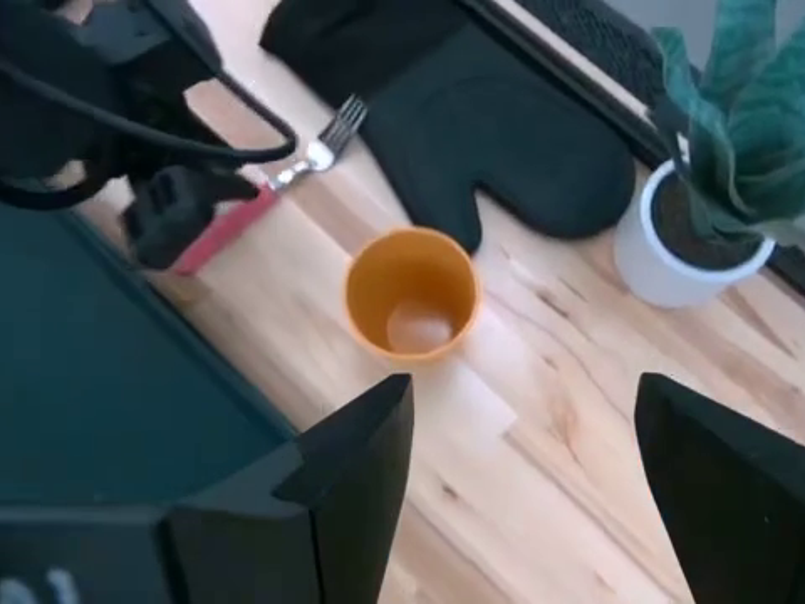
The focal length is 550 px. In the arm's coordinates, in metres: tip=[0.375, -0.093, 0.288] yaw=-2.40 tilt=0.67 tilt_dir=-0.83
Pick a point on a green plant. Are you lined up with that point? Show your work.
Green plant: at (799, 151)
Spot straight below the gripper: (487, 460)
Offset right in the picture ≈ 0.169 m
Offset up in the picture ≈ 0.158 m
Picture right, in the arm's axes = (cos(yaw), sin(yaw)) = (cos(-2.40), sin(-2.40)) = (-0.737, -0.675)
Picture up, in the arm's axes = (-sin(yaw), cos(yaw)) = (0.675, -0.737)
Move = offset right * picture right + offset up * picture up = 0.169 * (-0.737, -0.675) + 0.158 * (0.675, -0.737) = (-0.018, -0.231) m
Goal = tip + move = (0.375, -0.093) + (-0.018, -0.231) = (0.357, -0.324) m
Distance to move = sqrt((-0.018)^2 + (-0.231)^2) = 0.232 m
Lined up (within 0.02 m)? 0.232 >= 0.02, so no
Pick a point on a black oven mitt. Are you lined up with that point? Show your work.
Black oven mitt: at (475, 126)
Spot straight below the gripper: (487, 460)
Offset right in the picture ≈ -0.009 m
Offset up in the picture ≈ 0.262 m
Picture right, in the arm's axes = (cos(yaw), sin(yaw)) = (cos(-2.40), sin(-2.40)) = (-0.737, -0.675)
Picture up, in the arm's axes = (-sin(yaw), cos(yaw)) = (0.675, -0.737)
Move = offset right * picture right + offset up * picture up = -0.009 * (-0.737, -0.675) + 0.262 * (0.675, -0.737) = (0.183, -0.187) m
Goal = tip + move = (0.375, -0.093) + (0.183, -0.187) = (0.558, -0.280) m
Distance to move = sqrt(0.183^2 + (-0.187)^2) = 0.262 m
Lined up (within 0.02 m)? 0.262 >= 0.02, so no
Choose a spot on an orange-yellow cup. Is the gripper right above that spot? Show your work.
Orange-yellow cup: at (411, 291)
Spot straight below the gripper: (487, 460)
Offset right in the picture ≈ -0.057 m
Offset up in the picture ≈ 0.119 m
Picture right, in the arm's axes = (cos(yaw), sin(yaw)) = (cos(-2.40), sin(-2.40)) = (-0.737, -0.675)
Picture up, in the arm's axes = (-sin(yaw), cos(yaw)) = (0.675, -0.737)
Move = offset right * picture right + offset up * picture up = -0.057 * (-0.737, -0.675) + 0.119 * (0.675, -0.737) = (0.122, -0.049) m
Goal = tip + move = (0.375, -0.093) + (0.122, -0.049) = (0.497, -0.142) m
Distance to move = sqrt(0.122^2 + (-0.049)^2) = 0.131 m
Lined up (within 0.02 m)? 0.131 >= 0.02, so no
